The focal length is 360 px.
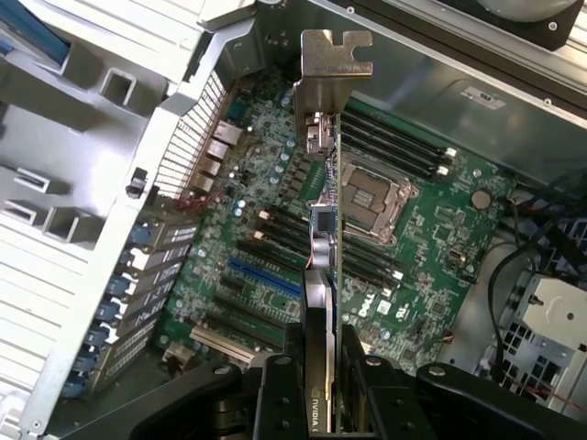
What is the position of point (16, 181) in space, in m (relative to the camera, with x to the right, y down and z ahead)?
(-0.299, -0.045, 0.385)

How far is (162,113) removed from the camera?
0.225m

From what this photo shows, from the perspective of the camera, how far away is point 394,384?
10.0cm

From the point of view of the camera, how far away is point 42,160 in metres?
0.388

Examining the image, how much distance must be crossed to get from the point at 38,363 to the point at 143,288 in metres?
0.218

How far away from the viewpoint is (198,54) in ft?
0.790

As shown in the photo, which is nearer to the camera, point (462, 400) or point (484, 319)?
point (462, 400)

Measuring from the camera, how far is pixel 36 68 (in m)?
0.384

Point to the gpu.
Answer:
(326,192)

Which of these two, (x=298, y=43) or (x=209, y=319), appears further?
(x=209, y=319)

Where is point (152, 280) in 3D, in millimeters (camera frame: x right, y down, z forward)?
(-119, 47, 305)

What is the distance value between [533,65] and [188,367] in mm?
477

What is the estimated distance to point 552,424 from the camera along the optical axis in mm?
82

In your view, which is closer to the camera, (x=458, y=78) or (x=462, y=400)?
(x=462, y=400)

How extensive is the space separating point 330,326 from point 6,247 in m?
0.422

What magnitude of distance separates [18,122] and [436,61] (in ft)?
1.368

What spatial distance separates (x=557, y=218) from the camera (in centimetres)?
37.8

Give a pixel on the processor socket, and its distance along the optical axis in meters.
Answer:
(371, 192), 0.374 meters

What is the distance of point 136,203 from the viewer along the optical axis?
9.00 inches
